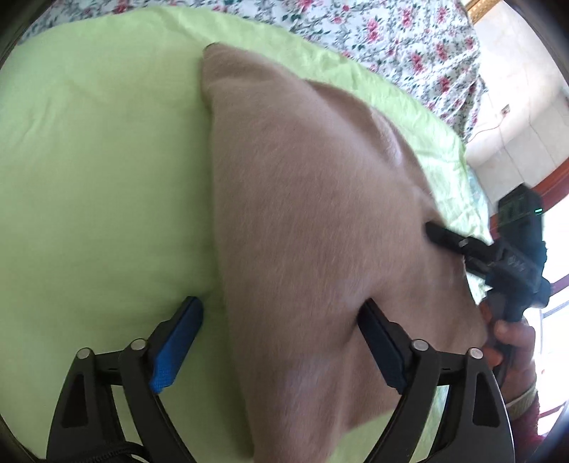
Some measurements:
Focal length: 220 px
From the look of it, the beige knit garment seen at (313, 199) is 9.7 centimetres from the camera.
The range from the camera to the point at (249, 338) is 8.4 centimetres.
Relative to the camera, the green sheet seen at (99, 178) sits at a depth of 9.4 centimetres.
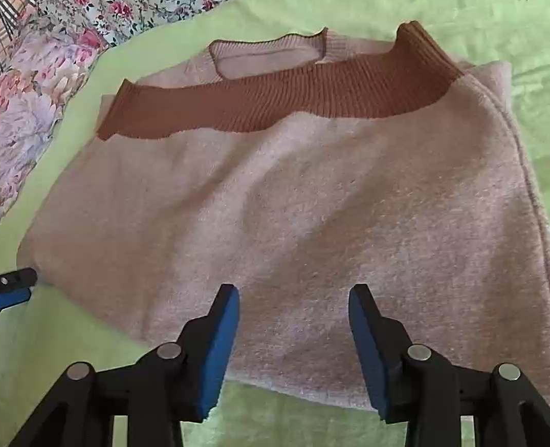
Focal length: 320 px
From the look of it, the point at (471, 265) is 13.5 centimetres from the camera.
The range from the camera to the point at (360, 234) is 17.3 centimetres.
Relative to the camera, the folded sweater seen at (296, 201) sits at a depth of 19.5 centimetres.
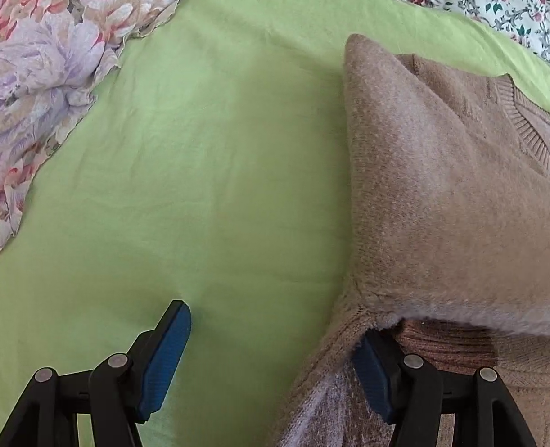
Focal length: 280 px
From the look of it, the point at (408, 373) is 6.7 centimetres from the camera.
The range from the camera to the point at (275, 197) is 14.8 centimetres.
Relative to the camera, the point at (453, 129) sits at a depth of 14.5 centimetres.
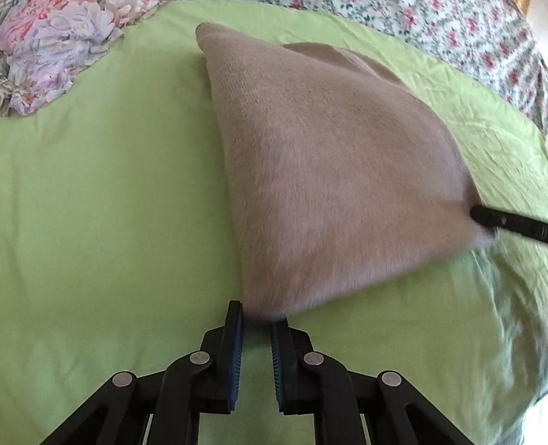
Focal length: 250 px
From the look of it, the fuzzy beige knit garment seen at (326, 165) is 14.3 centimetres from the camera.
The range from the camera to the point at (333, 39) is 38.3 centimetres.
Relative to the camera, the green sheet seen at (74, 214) sits at a depth of 13.7 centimetres.
